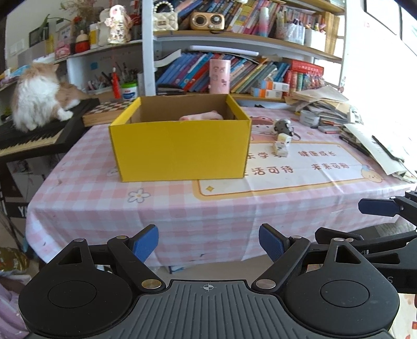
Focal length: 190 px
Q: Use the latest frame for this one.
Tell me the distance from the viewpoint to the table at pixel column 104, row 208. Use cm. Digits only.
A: 29.2
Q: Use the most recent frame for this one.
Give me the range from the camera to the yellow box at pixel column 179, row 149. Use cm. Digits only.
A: 31.9
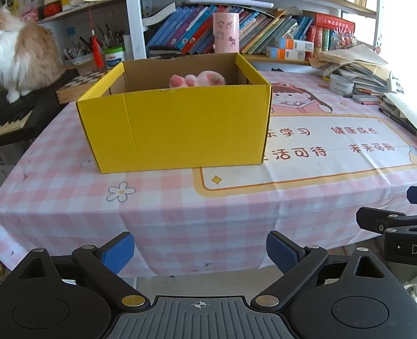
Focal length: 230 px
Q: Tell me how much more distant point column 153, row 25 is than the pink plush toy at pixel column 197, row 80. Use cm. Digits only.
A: 29.8
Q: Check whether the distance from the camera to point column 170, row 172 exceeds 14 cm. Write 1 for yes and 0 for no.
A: 1
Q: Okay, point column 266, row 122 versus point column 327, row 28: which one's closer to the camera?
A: point column 266, row 122
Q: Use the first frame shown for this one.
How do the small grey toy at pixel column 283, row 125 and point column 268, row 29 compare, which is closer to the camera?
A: small grey toy at pixel column 283, row 125
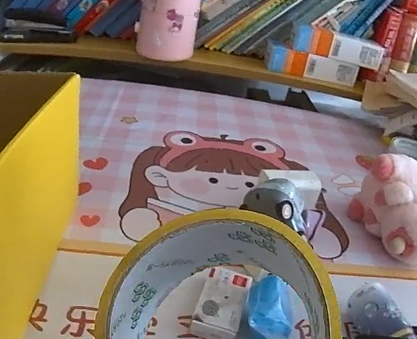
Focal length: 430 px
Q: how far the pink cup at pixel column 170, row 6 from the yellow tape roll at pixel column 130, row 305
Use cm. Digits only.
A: 51.6
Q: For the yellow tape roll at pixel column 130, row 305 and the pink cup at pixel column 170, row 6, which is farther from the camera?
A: pink cup
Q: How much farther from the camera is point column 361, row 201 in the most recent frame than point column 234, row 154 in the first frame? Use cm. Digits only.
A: 6.1
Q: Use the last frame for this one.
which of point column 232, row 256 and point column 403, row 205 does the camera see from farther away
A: point column 403, row 205
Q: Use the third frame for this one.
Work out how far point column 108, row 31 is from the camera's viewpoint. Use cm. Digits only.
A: 66.8
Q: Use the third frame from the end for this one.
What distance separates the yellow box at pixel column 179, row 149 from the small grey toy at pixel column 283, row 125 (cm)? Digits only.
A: 32.5
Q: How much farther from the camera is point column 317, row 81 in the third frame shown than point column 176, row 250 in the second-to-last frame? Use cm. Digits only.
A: 34.2
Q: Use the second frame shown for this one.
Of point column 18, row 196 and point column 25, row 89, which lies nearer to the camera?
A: point column 18, row 196
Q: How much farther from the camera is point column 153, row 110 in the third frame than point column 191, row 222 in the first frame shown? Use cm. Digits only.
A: 22.1
